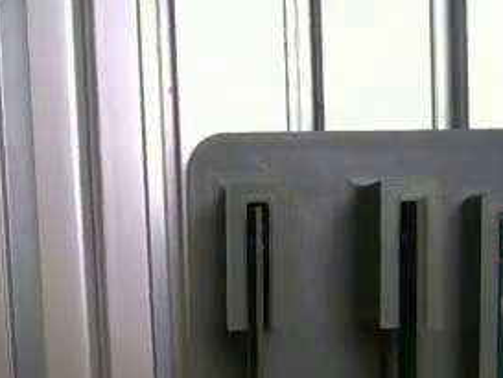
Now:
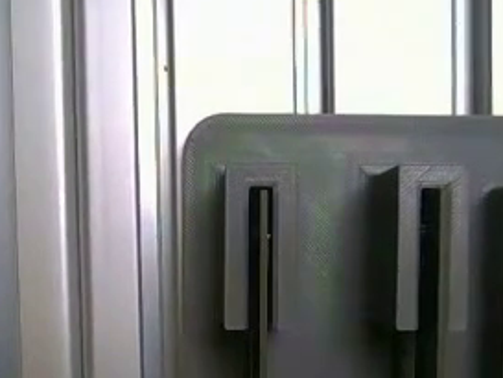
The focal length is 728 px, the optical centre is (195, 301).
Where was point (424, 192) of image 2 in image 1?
[403, 205]
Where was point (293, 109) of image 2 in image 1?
[287, 126]
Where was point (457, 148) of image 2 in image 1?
[435, 160]
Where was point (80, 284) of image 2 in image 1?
[96, 289]
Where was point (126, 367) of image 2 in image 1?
[139, 363]
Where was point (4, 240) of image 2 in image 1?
[27, 250]
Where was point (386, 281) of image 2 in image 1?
[371, 283]
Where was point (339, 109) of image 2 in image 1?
[329, 125]
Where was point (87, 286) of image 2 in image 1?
[103, 290]
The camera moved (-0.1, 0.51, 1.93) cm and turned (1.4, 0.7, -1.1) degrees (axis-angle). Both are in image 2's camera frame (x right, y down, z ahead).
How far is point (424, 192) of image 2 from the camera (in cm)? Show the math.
Same point in image 1: (403, 205)
Lens distortion: small
Corrected for the turn = (403, 205) rotated by (-1.4, -0.7, 1.1) degrees = (394, 227)
Disparity in y = 227 - 192 = 35 px
Pixels from centre = 227 - 301 = -74 px
Depth = (focal length · move down - pixels from centre · move ahead) / disparity = (728 · 0.51 - (-74) · 1.93) / 35 = (371.28 - (-142.82)) / 35 = 514.1 / 35 = 14.7 cm
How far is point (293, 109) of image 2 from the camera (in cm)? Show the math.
Same point in image 1: (287, 126)
Lens distortion: small
Corrected for the turn = (287, 126) rotated by (-1.4, -0.7, 1.1) degrees = (281, 147)
Disparity in y = 147 - 109 = 38 px
Pixels from centre = 147 - 301 = -154 px
Depth = (focal length · move down - pixels from centre · move ahead) / disparity = (728 · 0.51 - (-154) · 1.93) / 38 = (371.28 - (-297.22)) / 38 = 668.5 / 38 = 17.6 cm
